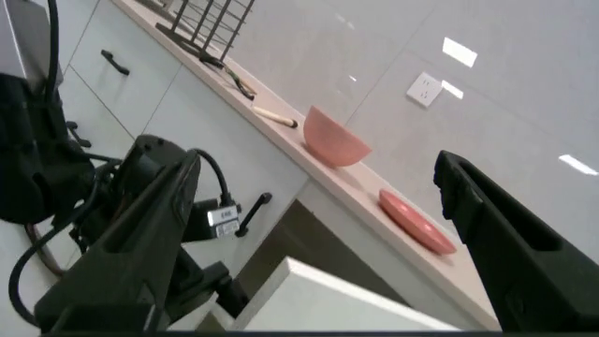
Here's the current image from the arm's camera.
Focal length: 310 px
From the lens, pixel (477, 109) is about 93 cm away.
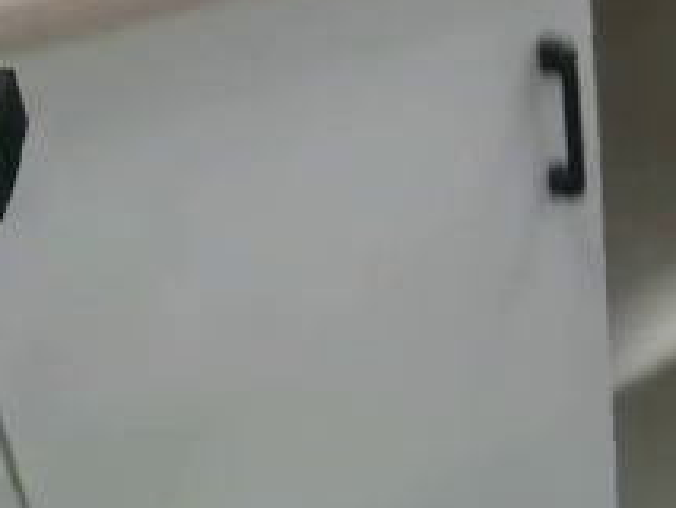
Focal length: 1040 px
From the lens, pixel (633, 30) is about 109 cm away.
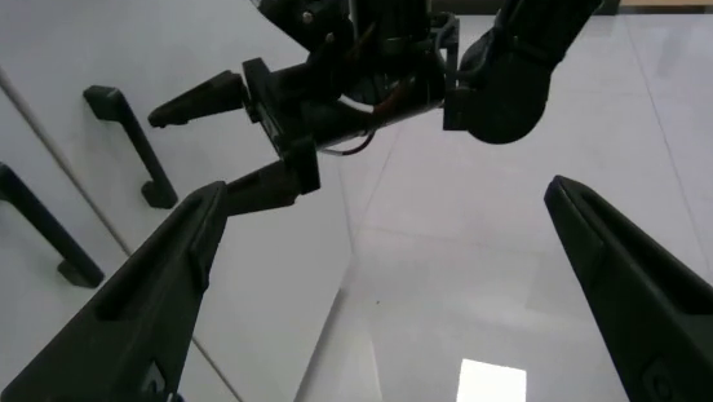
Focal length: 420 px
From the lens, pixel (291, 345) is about 63 cm away.
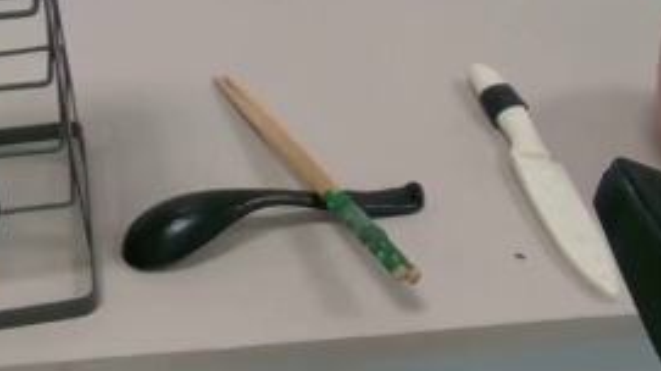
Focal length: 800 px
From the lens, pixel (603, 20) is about 63 cm away.
